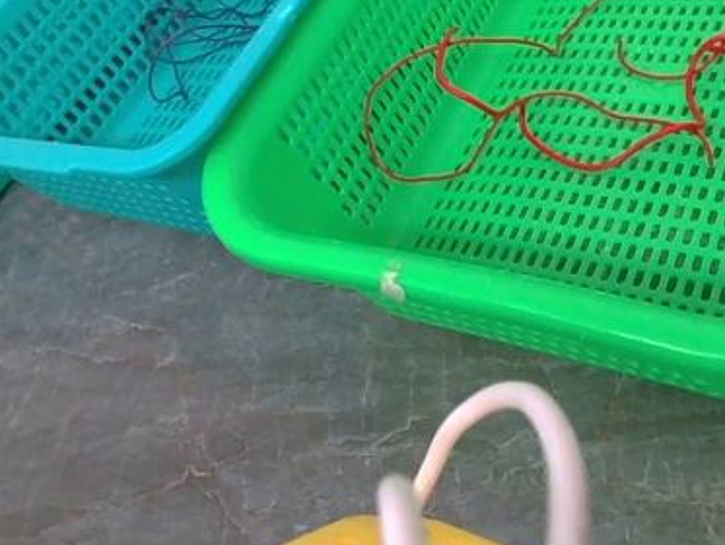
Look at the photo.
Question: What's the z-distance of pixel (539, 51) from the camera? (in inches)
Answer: 15.8 inches.

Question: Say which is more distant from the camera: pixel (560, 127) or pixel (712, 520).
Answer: Pixel (560, 127).

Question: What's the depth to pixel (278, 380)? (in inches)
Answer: 13.8 inches.

